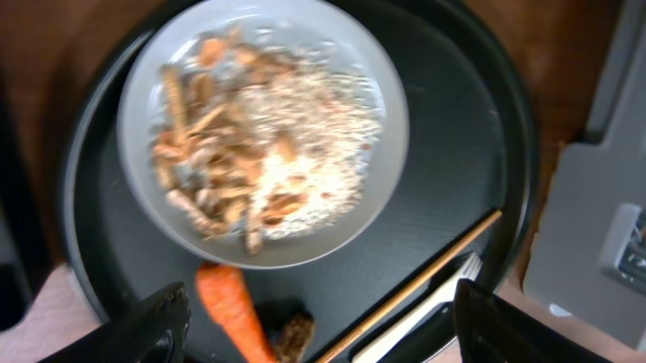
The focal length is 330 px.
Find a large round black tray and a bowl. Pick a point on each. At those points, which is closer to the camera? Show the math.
Large round black tray: pixel (469, 171), depth ≈ 28.1 cm
Bowl: pixel (308, 23), depth ≈ 20.6 cm
Depths: 20.6 < 28.1
Closer: bowl
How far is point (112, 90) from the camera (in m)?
0.19
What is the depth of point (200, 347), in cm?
27.6
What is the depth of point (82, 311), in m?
0.25
